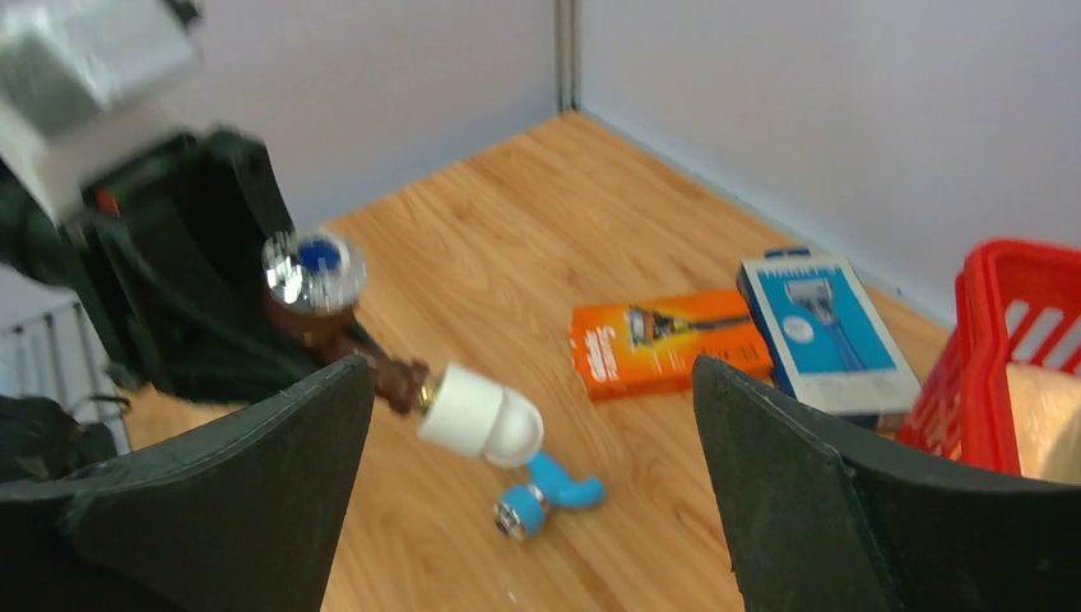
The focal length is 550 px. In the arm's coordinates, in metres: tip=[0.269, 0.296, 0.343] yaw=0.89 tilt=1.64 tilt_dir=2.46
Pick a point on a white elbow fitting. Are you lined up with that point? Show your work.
White elbow fitting: at (482, 421)
Where the gripper would land if lowered vertically: below the image
Gap right in the image ≈ -0.023 m
Gap up in the image ≈ 0.043 m
Image right, in the arm's axes = (cos(yaw), sin(yaw)) = (cos(0.89), sin(0.89)) = (0.629, 0.777)
Image up, in the arm's axes = (-sin(yaw), cos(yaw)) = (-0.777, 0.629)
Move = gap right × image right + gap up × image up = -0.023 × (0.629, 0.777) + 0.043 × (-0.777, 0.629) = (-0.048, 0.009) m
Goal = tip + move = (0.269, 0.296) + (-0.048, 0.009) = (0.221, 0.305) m
Distance to move = √((-0.048)² + 0.009²) = 0.049 m
Lined up (within 0.02 m)? 0.049 ≥ 0.02, so no
